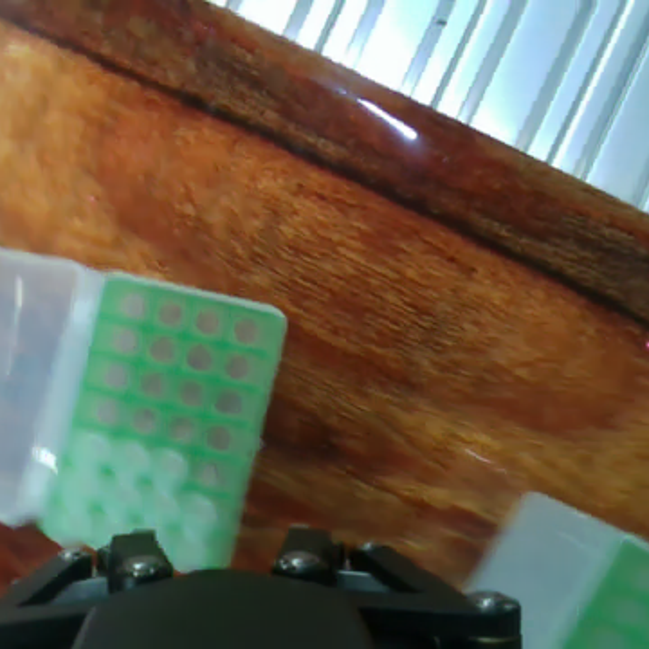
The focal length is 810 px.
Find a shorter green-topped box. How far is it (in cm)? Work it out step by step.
Location: (76, 413)
Edge pixels: (45, 530), (102, 273)
Size in the image = sqrt((102 - 45)^2 + (530 - 273)^2) = 263 px
Real size ≈ 11.8 cm
Depth = focal length * real size / size in the image = 810 * 11.8 / 263 = 36.3 cm
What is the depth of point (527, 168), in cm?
50.7
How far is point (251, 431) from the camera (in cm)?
36.8
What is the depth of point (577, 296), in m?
0.51
